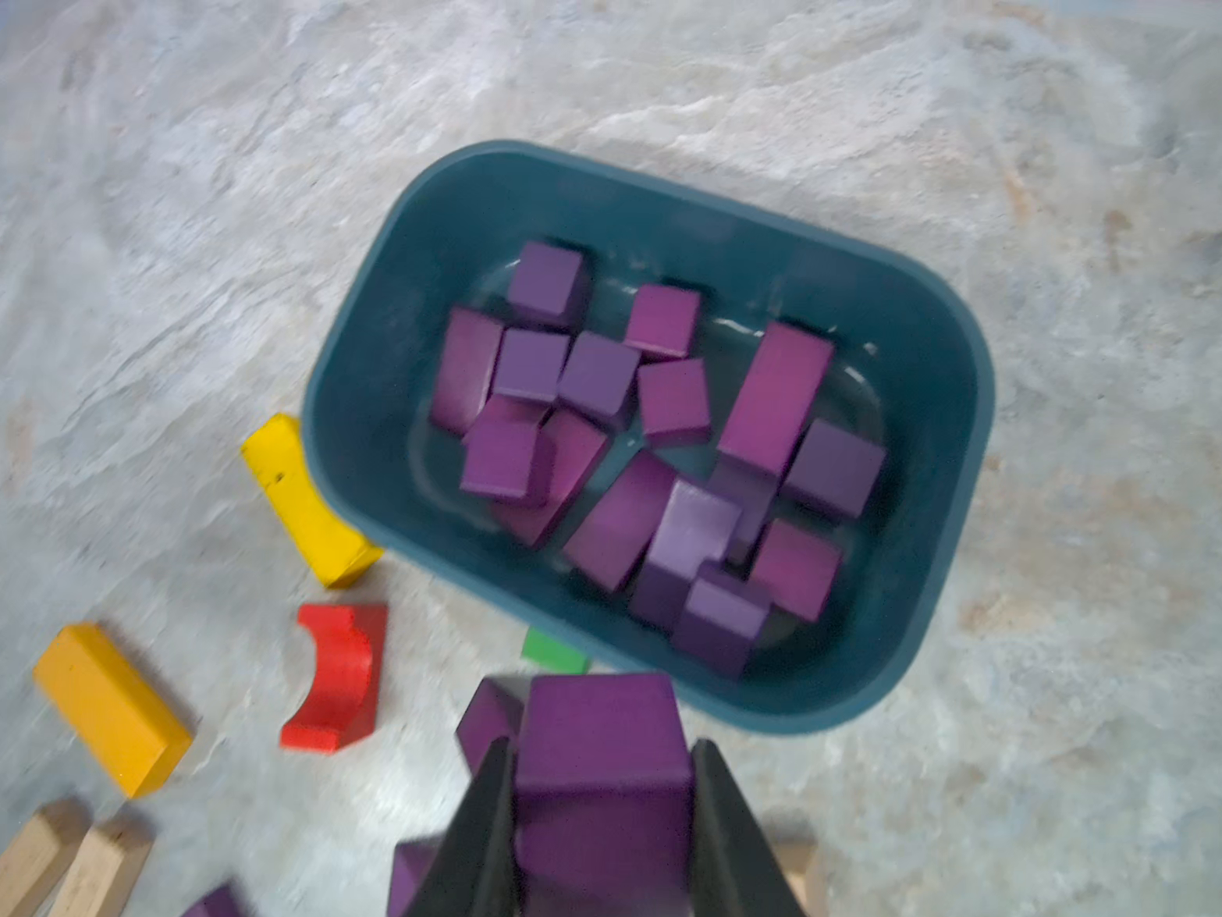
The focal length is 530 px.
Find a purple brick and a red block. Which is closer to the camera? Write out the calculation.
Purple brick: pixel (602, 762), depth ≈ 8.2 cm
Red block: pixel (331, 723), depth ≈ 22.6 cm
Comparison: 8.2 < 22.6
Closer: purple brick
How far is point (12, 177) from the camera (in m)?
0.35
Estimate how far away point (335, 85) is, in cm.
32.3
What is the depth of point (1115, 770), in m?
0.20
